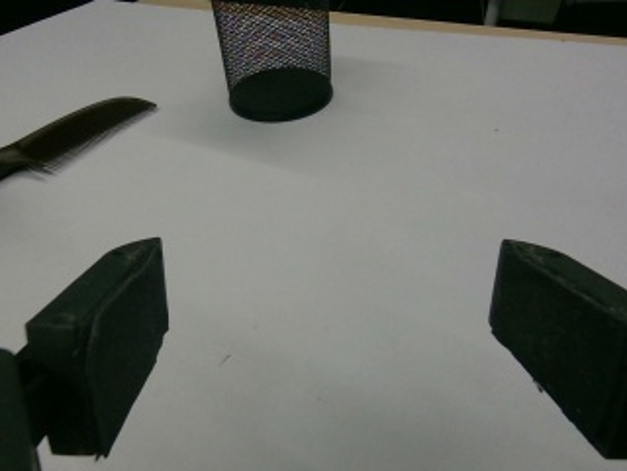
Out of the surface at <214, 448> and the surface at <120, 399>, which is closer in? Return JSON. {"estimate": "surface at <120, 399>"}
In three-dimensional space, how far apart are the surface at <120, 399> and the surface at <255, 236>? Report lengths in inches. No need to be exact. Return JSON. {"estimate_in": 6}
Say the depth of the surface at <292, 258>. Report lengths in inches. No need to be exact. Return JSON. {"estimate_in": 8}
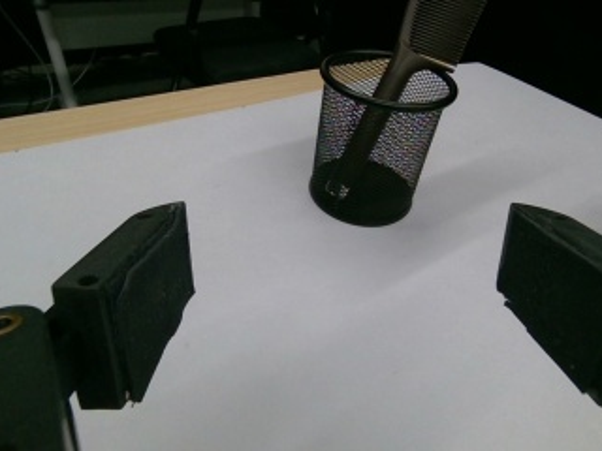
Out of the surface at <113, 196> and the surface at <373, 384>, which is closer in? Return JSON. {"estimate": "surface at <373, 384>"}
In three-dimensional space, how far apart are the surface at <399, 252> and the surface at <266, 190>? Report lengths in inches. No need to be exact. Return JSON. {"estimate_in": 4}
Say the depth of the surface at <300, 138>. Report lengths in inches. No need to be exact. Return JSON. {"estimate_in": 15}
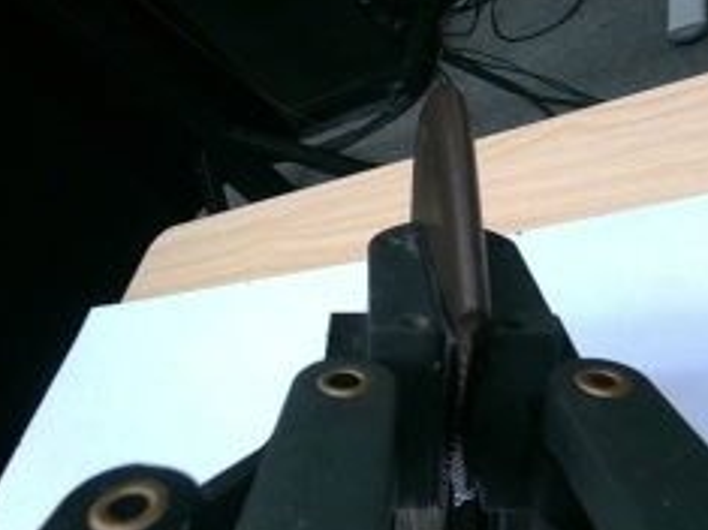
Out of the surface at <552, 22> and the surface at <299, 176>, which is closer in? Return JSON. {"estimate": "surface at <552, 22>"}
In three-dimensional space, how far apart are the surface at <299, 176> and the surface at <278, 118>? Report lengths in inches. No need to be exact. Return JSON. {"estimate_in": 9}
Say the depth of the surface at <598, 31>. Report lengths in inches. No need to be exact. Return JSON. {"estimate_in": 54}
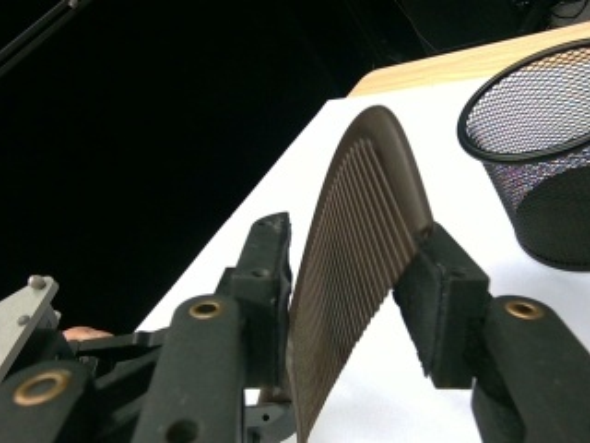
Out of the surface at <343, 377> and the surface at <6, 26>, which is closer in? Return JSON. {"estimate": "surface at <343, 377>"}
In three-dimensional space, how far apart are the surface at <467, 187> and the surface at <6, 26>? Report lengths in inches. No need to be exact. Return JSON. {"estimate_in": 43}
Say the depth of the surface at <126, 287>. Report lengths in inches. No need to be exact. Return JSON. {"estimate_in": 47}
